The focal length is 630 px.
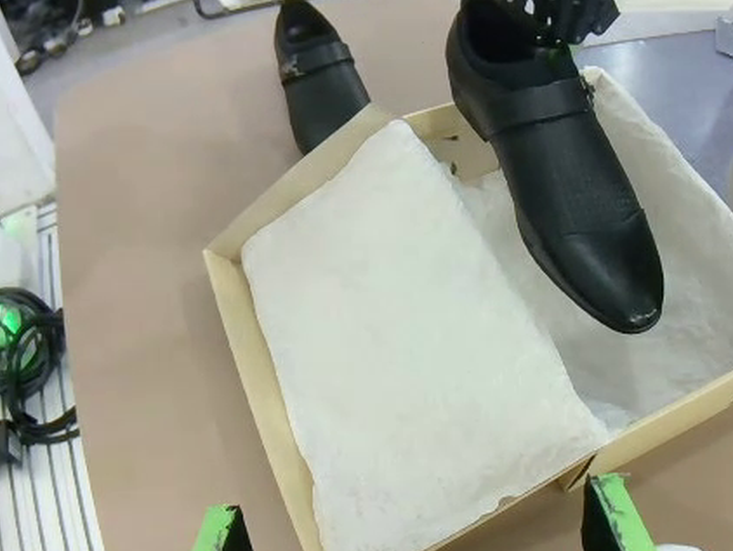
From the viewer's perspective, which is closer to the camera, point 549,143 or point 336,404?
point 549,143

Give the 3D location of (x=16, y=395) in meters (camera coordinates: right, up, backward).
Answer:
(-0.439, -0.138, -0.693)

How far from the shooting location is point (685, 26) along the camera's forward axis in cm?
240.8

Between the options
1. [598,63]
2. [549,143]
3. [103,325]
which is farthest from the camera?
[598,63]

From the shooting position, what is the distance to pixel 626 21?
2.420 m

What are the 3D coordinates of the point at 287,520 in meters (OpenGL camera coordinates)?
(-0.065, -0.190, -0.466)

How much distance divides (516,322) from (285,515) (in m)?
0.235

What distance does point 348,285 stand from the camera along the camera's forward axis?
0.517 m

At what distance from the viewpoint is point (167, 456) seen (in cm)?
50.6

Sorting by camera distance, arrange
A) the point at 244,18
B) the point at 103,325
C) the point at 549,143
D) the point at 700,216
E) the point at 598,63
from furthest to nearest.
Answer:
the point at 244,18, the point at 598,63, the point at 103,325, the point at 700,216, the point at 549,143

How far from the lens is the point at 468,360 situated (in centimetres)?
42.8

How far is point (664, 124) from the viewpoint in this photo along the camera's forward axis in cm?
201.4

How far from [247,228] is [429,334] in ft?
0.731

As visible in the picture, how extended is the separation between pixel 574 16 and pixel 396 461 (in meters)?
0.329

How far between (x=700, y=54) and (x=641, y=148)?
2.240 m

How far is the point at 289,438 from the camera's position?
49.1 centimetres

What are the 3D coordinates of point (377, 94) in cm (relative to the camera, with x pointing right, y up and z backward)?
(1.1, 22.2, -75.2)

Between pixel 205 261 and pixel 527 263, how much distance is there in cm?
30.2

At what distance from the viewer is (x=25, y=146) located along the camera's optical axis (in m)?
1.775

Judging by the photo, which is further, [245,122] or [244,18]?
[244,18]

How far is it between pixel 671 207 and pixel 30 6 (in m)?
3.319

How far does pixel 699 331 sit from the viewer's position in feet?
1.689
